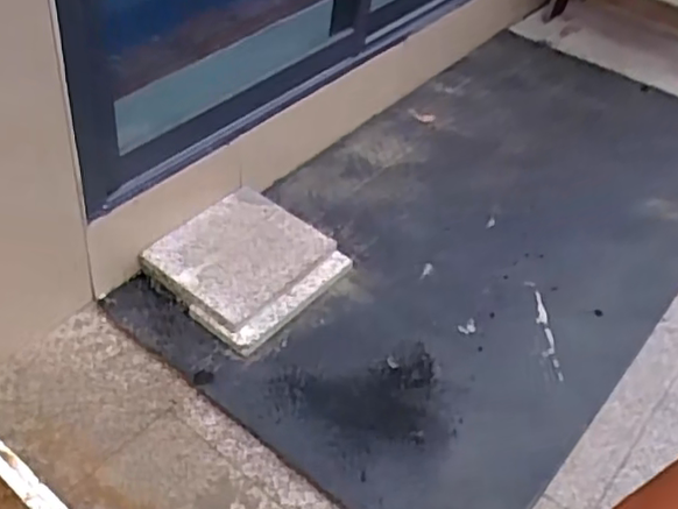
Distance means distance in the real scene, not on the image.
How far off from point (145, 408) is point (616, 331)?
92.1 centimetres

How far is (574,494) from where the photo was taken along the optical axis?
1209 mm

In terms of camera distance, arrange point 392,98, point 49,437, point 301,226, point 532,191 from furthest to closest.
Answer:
point 392,98, point 532,191, point 301,226, point 49,437

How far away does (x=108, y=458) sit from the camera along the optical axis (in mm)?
1122

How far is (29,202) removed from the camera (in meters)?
1.141

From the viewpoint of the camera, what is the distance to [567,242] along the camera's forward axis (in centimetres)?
167.6

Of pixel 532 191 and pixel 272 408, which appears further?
pixel 532 191

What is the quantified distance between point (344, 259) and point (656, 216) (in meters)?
0.794

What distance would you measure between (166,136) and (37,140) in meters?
0.343

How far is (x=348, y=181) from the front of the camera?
69.01 inches

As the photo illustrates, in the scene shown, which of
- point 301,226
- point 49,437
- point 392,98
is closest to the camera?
point 49,437

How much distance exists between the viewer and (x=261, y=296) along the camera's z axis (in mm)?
1358

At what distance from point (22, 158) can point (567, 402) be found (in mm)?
1015

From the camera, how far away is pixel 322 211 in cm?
163.8

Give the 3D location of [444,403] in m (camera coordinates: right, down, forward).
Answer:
(0.180, 0.261, 1.308)

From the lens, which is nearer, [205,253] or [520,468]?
[520,468]

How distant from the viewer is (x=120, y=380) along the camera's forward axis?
48.53 inches

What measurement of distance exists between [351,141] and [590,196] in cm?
58.1

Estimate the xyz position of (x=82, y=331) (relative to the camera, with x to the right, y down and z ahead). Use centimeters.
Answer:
(-47.3, 14.2, 129.2)

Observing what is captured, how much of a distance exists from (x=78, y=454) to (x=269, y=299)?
44.1cm

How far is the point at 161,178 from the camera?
4.537 ft

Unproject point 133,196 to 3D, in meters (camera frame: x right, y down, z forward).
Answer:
(-0.383, -0.109, 1.322)

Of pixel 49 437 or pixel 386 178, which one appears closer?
pixel 49 437
